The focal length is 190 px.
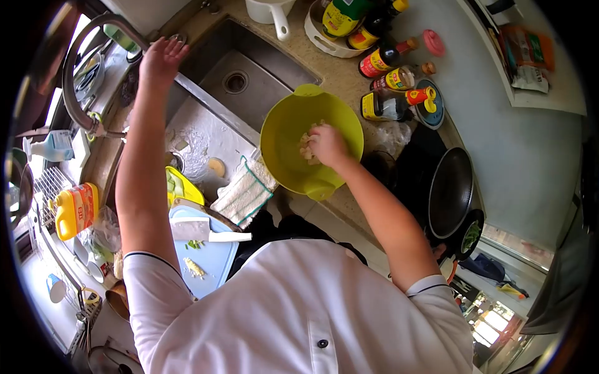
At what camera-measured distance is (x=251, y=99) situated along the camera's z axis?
658mm

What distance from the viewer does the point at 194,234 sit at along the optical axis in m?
0.467

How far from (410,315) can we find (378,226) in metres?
0.188

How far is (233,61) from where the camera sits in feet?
1.963

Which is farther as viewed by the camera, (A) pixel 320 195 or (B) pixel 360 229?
(B) pixel 360 229

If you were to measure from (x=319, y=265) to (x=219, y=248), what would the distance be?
32.8 cm

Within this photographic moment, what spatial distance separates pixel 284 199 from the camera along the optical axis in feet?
4.210

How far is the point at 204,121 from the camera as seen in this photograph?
63.0 centimetres

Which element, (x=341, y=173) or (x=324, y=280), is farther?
(x=341, y=173)

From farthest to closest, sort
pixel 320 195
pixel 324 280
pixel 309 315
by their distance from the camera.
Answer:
1. pixel 320 195
2. pixel 324 280
3. pixel 309 315

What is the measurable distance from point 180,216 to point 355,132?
0.516 metres

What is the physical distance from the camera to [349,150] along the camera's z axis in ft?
1.479

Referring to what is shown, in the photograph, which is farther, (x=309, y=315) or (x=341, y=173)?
(x=341, y=173)

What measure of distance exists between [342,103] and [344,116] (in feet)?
0.112

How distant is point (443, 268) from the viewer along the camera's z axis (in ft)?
2.345

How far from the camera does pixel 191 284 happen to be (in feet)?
1.605

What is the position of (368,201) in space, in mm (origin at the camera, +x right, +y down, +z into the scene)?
(127, 35, 359)

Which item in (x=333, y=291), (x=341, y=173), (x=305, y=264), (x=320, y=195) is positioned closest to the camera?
(x=333, y=291)

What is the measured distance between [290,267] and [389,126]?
1.581 feet

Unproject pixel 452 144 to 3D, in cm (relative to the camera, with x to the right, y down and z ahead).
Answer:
(63.5, -16.8, 62.0)

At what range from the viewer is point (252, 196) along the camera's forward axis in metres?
0.502

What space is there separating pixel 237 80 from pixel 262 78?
12.1cm

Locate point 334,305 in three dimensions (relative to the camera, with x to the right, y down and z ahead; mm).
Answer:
(42, 163, 218)
